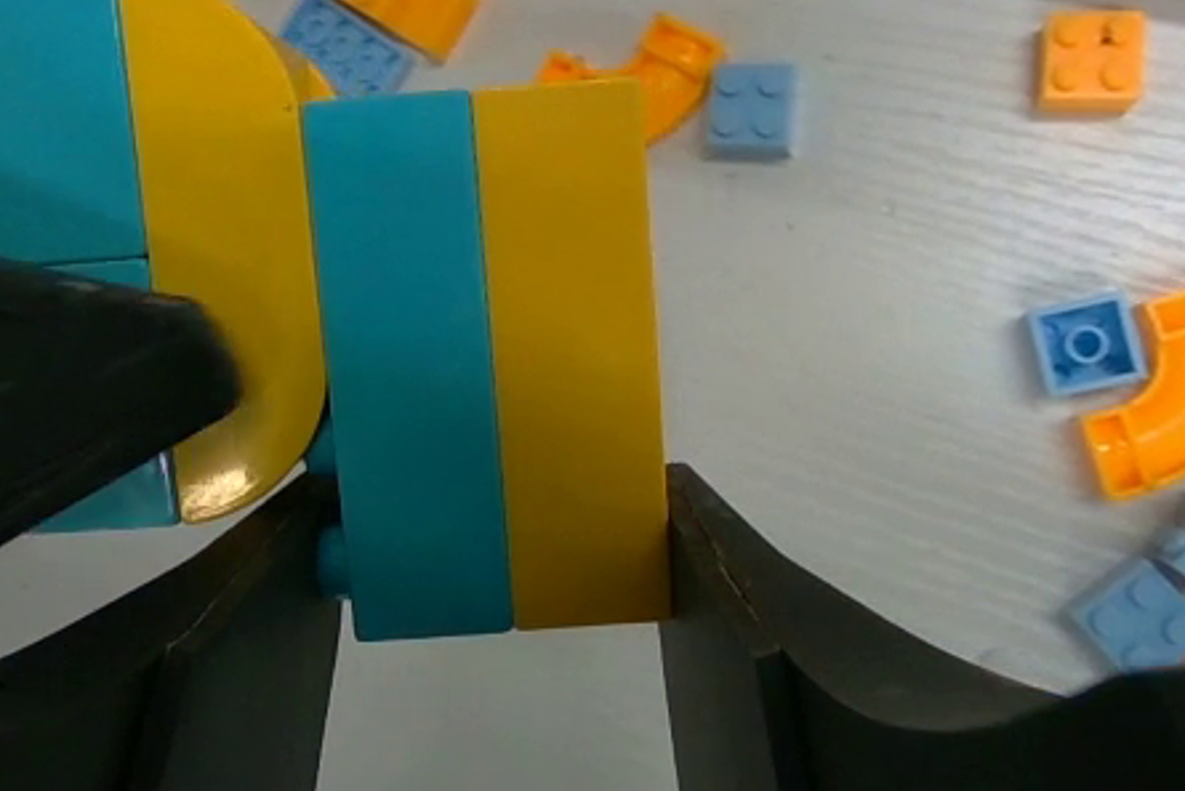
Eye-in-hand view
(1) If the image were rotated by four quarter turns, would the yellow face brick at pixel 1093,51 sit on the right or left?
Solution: right
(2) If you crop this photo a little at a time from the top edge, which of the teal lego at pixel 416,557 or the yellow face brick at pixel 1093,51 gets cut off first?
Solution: the yellow face brick
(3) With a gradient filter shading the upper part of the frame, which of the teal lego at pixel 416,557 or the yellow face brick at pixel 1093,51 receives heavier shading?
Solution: the yellow face brick
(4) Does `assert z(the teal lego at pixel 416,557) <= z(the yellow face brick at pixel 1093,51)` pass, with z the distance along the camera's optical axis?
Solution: yes
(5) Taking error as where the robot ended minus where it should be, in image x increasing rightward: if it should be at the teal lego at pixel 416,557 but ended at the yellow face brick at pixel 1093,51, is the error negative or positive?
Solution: positive
